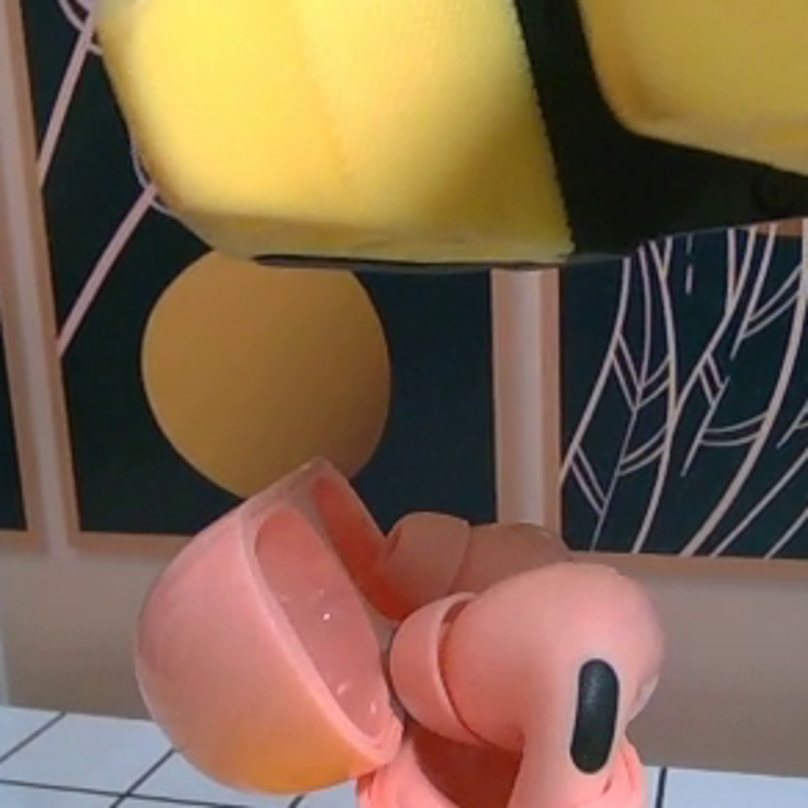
> How far is the pale pink earbud at (540, 668) from me, looking through this camera?
0.083 m
> Width of the pale pink earbud at (540, 668) please.
0.020 m
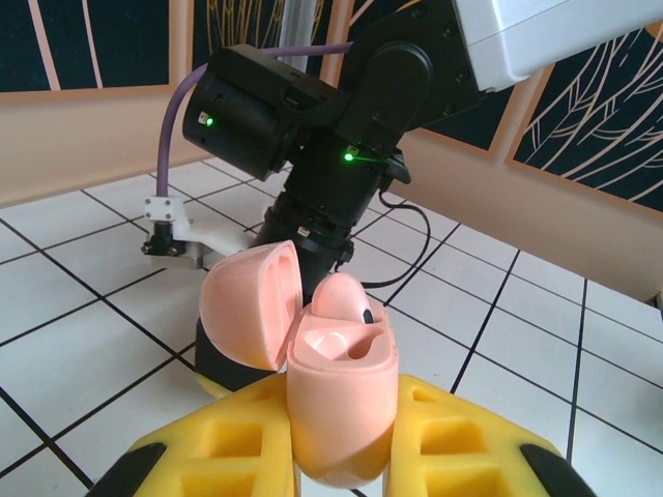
> How far is the salmon-pink rounded plastic charging case at (337, 347) from me, looking through this camera?
0.078 m
> Width of the earbud at (339, 295) please.
0.012 m
